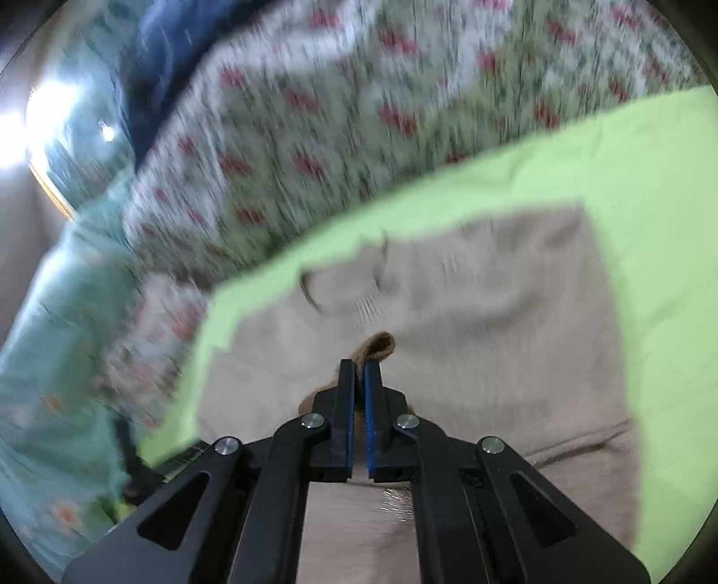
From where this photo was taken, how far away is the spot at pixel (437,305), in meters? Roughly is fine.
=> 0.22 meters.
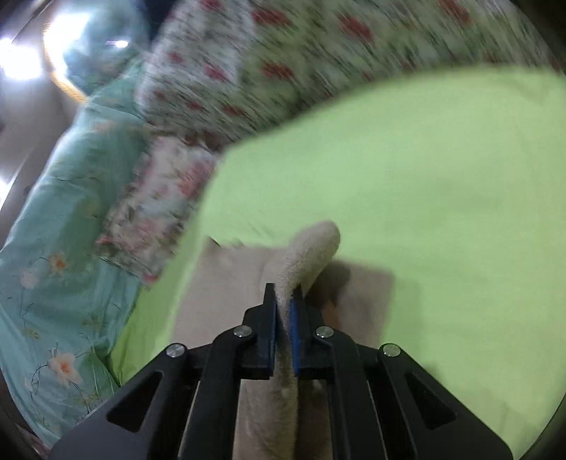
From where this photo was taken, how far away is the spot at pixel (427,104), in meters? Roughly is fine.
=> 0.18 meters.
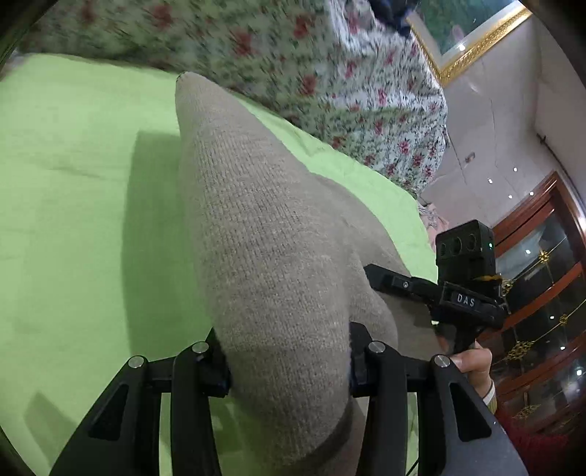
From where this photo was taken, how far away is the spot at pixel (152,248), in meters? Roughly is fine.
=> 0.16 meters.
